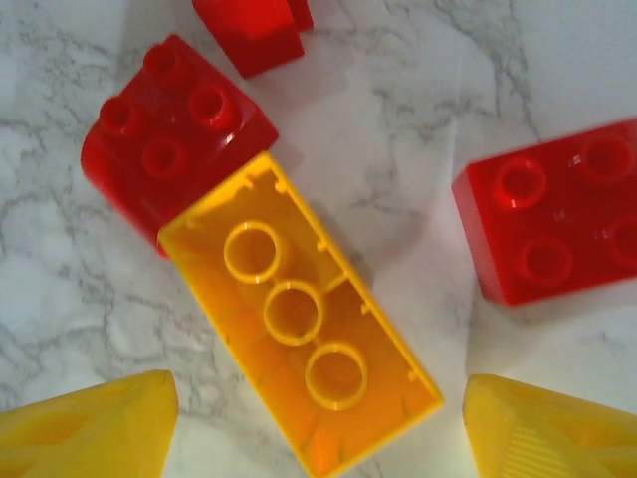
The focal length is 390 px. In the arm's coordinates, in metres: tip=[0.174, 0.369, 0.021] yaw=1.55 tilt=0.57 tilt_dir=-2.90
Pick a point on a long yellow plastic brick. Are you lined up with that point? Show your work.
Long yellow plastic brick: at (341, 383)
Spot straight below the gripper: (320, 393)
Gap right in the image ≈ 0.007 m
Gap up in the image ≈ 0.005 m
Image right, in the arm's axes = (cos(yaw), sin(yaw)) = (cos(1.55), sin(1.55)) = (0.021, 1.000)
Image up, in the arm's axes = (-sin(yaw), cos(yaw)) = (-1.000, 0.021)
Move = gap right · image right + gap up · image up = 0.007 · (0.021, 1.000) + 0.005 · (-1.000, 0.021) = (-0.005, 0.007) m
New position = tip + move = (0.174, 0.369) + (-0.005, 0.007) = (0.169, 0.376) m
Distance to move = √((-0.005)² + 0.007²) = 0.009 m
Lined up (within 0.02 m)? 0.009 < 0.02, so yes
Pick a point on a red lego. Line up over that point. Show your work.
Red lego: at (547, 209)
Spot straight below the gripper: (320, 393)
Gap right in the image ≈ 0.048 m
Gap up in the image ≈ 0.041 m
Image right, in the arm's axes = (cos(yaw), sin(yaw)) = (cos(1.55), sin(1.55)) = (0.021, 1.000)
Image up, in the arm's axes = (-sin(yaw), cos(yaw)) = (-1.000, 0.021)
Move = gap right · image right + gap up · image up = 0.048 · (0.021, 1.000) + 0.041 · (-1.000, 0.021) = (-0.040, 0.049) m
New position = tip + move = (0.174, 0.369) + (-0.040, 0.049) = (0.134, 0.418) m
Distance to move = √((-0.040)² + 0.049²) = 0.063 m
Already lined up (within 0.02 m)? 0.063 ≥ 0.02, so no
